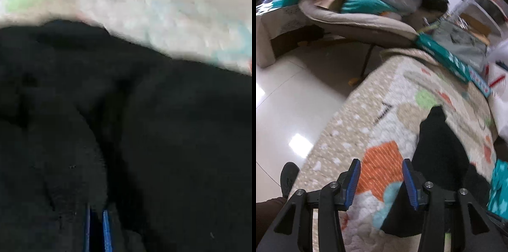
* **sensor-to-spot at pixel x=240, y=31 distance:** 20.4 cm.
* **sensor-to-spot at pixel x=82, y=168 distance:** 12.9 cm.
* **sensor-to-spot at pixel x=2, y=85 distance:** 14.8 cm.
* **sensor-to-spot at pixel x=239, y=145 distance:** 13.6 cm.
